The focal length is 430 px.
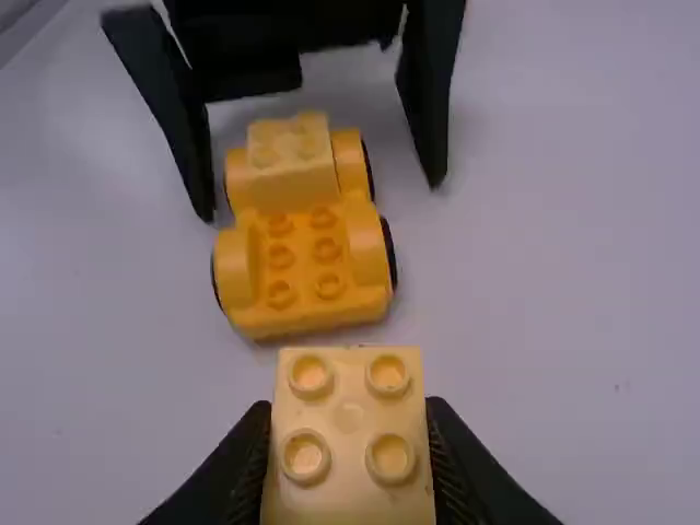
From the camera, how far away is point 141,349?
158 mm

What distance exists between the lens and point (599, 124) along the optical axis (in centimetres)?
20.8

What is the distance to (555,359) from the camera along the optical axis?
0.136 m

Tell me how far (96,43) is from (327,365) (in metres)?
0.403

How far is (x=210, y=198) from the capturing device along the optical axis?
17.9 cm

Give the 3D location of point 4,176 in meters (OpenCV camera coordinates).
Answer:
(-0.200, -0.053, 0.245)

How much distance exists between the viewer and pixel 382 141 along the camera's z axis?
22.0cm

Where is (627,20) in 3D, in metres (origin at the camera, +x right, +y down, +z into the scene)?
(0.176, -0.158, 0.271)

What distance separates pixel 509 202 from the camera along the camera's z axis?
182 mm

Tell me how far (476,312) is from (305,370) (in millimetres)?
79

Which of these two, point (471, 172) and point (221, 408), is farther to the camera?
point (471, 172)

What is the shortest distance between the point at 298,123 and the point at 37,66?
1.010 feet

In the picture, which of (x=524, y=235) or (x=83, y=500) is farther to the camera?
(x=524, y=235)

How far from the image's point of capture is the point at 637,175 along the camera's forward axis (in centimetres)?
18.3

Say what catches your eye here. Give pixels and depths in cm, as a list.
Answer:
- yellow block [348,448]: 8.1 cm

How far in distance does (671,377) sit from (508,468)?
0.058 metres

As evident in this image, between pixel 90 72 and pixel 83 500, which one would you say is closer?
pixel 83 500

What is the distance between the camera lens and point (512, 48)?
26.5 centimetres
